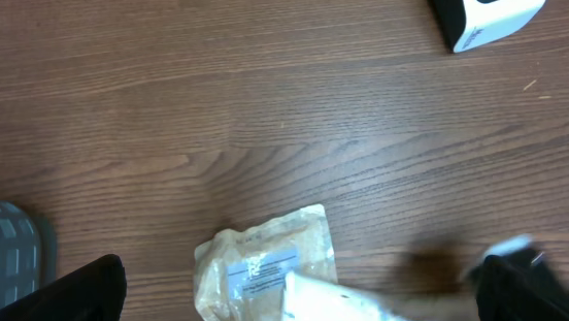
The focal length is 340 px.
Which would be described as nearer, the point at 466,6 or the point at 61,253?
the point at 466,6

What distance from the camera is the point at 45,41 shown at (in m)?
0.390

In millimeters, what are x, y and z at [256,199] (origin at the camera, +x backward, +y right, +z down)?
(-363, -30, 42)

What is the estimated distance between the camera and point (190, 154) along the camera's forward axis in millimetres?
371

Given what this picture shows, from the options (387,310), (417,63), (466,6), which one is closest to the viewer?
(466,6)

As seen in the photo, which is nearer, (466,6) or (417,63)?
(466,6)

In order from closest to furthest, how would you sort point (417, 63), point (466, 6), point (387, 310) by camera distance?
1. point (466, 6)
2. point (387, 310)
3. point (417, 63)

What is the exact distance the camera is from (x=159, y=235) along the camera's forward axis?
0.362 m

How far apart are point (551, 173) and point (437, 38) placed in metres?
0.197

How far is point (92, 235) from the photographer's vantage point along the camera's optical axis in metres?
0.364

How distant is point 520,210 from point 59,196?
0.502 metres

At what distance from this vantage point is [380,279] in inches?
13.78

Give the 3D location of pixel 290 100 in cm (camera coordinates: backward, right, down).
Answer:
(-37.4, 0.7, -6.7)

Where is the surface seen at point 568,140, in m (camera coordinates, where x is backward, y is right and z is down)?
(-0.361, 0.319, -0.022)

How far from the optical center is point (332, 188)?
362mm

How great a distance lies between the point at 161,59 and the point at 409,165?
0.303m

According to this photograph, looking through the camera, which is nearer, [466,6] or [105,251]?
[466,6]

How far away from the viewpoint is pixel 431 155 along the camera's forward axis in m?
0.363

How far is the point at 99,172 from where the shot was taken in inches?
14.61

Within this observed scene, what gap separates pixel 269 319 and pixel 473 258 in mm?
223

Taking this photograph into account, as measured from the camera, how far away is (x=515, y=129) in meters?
0.364

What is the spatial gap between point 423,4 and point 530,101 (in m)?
0.165

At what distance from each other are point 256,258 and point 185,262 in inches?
3.16
